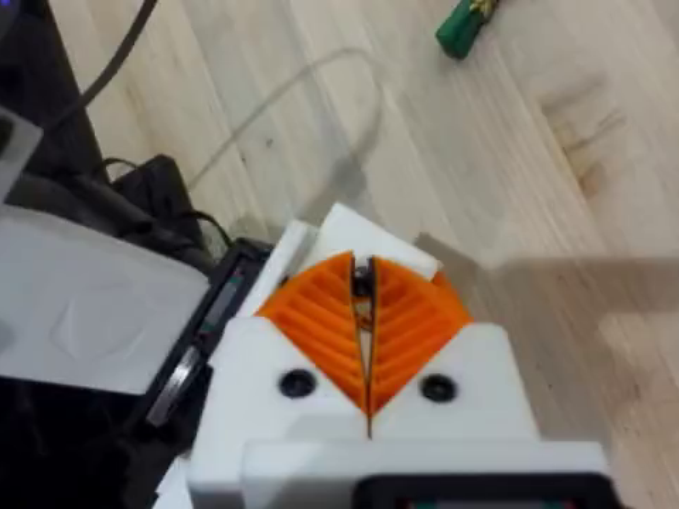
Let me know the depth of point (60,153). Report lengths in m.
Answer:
I'd estimate 0.498m.
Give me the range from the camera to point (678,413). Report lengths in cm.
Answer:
About 32.9cm from the camera.
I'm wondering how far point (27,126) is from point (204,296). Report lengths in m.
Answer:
Best guess: 0.087m.
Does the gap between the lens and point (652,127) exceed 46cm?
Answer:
no
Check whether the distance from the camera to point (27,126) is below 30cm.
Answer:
yes
